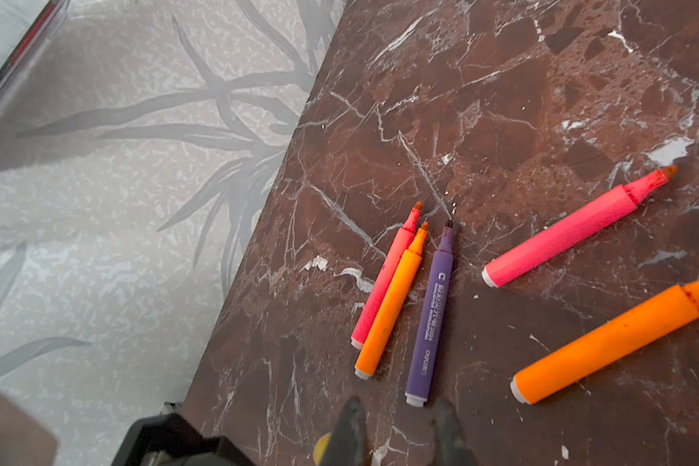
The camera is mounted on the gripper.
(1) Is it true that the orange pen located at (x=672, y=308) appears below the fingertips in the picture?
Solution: No.
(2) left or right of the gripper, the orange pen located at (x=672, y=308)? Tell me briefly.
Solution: Right, no doubt.
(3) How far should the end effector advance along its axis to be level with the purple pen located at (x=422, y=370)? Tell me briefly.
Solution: Still 133 mm.
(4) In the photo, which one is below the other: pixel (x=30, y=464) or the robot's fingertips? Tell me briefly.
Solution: In the photo, pixel (x=30, y=464) is below the robot's fingertips.
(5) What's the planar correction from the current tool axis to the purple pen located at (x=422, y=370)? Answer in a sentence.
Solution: It's 23 mm right and 144 mm down in the gripper's frame.
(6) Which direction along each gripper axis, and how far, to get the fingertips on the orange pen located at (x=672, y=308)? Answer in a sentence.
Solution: Measured from the fingertips in the tool frame, the orange pen located at (x=672, y=308) lies 129 mm right, 45 mm down and 80 mm forward.
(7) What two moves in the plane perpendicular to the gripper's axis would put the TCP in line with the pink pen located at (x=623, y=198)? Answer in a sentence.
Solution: In the tool frame, pointing the fingers straight at the pink pen located at (x=623, y=198) calls for a shift of 127 mm right and 22 mm down.
